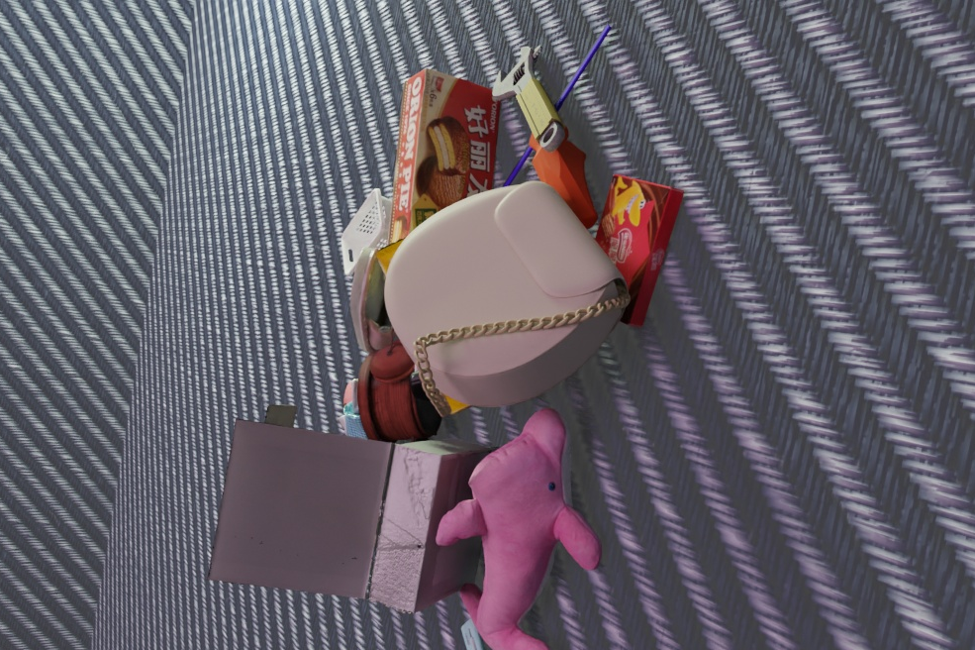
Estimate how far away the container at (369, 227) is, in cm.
135.8
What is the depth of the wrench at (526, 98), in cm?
101.2
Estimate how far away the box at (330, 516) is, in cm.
93.6
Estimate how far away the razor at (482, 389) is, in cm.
98.6
